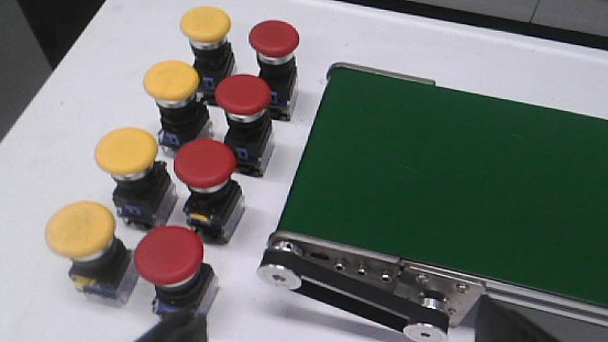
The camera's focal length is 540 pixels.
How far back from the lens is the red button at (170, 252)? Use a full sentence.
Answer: The z-distance from the camera to the red button at (170, 252) is 0.310 meters.
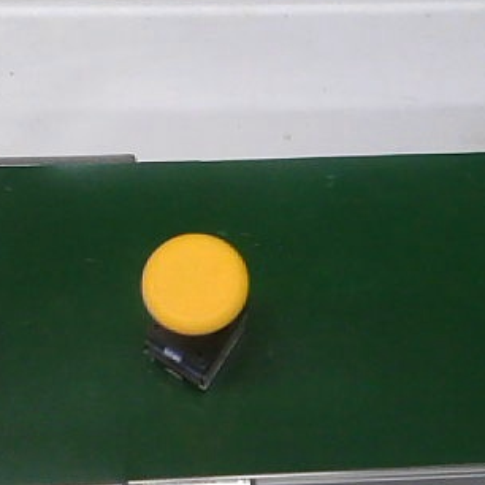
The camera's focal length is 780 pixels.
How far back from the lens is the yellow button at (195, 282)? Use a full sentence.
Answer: The z-distance from the camera to the yellow button at (195, 282) is 0.290 meters.
